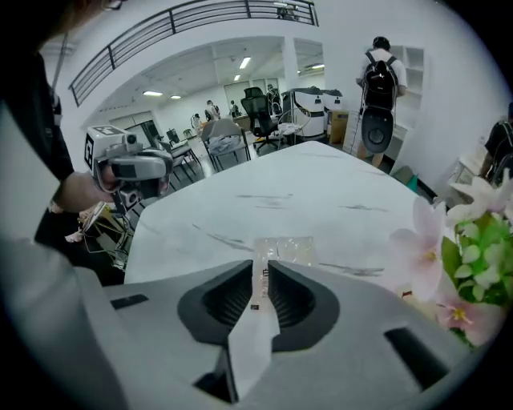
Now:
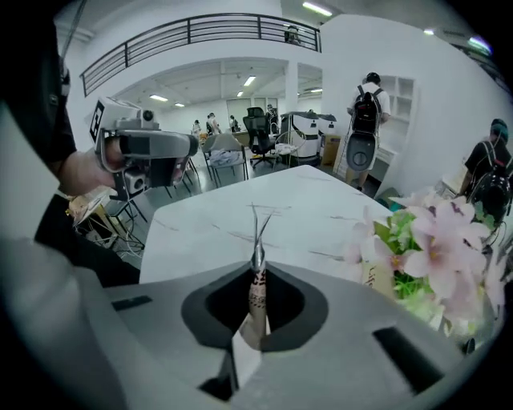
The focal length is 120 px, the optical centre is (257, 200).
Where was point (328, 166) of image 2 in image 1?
[337, 145]
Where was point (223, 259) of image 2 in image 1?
[202, 268]
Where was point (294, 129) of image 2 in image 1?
[297, 106]
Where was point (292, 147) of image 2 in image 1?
[297, 126]
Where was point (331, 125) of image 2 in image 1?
[337, 100]
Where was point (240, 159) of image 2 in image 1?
[242, 144]
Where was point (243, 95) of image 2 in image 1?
[240, 78]
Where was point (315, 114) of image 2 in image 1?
[319, 90]
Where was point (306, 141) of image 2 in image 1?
[311, 118]
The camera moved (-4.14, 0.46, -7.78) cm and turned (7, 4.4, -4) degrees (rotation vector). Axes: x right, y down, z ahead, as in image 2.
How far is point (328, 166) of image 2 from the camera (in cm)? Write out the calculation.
Match in image 1: (337, 145)
Lens distortion: too large to triangulate
Depth by eye ≈ 230.1 cm
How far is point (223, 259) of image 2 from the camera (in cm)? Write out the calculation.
Match in image 1: (202, 268)
Lens distortion: too large to triangulate
Depth by eye ≈ 23.1 cm
